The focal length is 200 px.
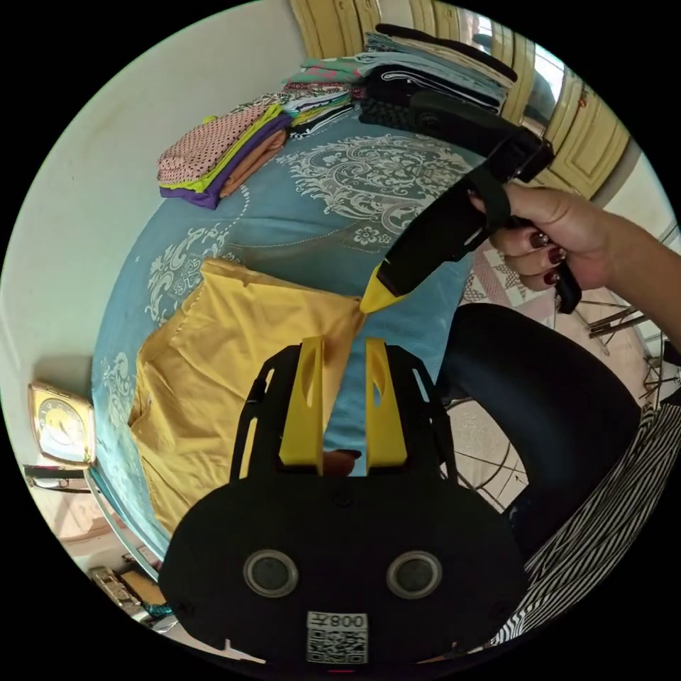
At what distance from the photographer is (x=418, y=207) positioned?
0.23m

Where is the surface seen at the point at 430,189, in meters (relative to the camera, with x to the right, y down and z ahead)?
(0.131, -0.239, 0.231)

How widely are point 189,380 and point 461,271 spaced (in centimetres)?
36.7

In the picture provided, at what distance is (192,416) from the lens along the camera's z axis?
0.649 feet

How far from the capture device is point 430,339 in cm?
19.5

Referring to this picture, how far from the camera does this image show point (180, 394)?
20.5 cm

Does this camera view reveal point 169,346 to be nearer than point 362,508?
No

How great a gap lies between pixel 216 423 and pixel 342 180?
388mm

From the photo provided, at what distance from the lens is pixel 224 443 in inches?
7.41

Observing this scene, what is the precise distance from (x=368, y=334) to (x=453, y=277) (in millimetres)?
125

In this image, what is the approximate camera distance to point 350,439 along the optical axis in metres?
0.18

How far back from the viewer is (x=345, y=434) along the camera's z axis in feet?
0.59

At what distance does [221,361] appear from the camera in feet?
0.67

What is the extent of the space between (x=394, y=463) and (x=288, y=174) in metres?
0.42

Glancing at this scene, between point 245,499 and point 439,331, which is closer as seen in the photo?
point 245,499

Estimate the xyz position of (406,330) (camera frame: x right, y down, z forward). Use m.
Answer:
(0.063, -0.014, 0.196)

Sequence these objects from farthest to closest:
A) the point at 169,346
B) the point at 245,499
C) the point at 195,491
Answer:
the point at 169,346, the point at 195,491, the point at 245,499

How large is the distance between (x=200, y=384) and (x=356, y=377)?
19.0cm

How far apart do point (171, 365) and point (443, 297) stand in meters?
0.36

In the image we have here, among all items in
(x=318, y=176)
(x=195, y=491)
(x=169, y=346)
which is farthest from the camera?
(x=318, y=176)

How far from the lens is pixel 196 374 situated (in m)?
0.21

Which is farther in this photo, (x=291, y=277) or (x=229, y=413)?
(x=291, y=277)

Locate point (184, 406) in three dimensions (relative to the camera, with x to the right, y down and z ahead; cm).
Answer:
(-20.9, 7.9, 20.1)
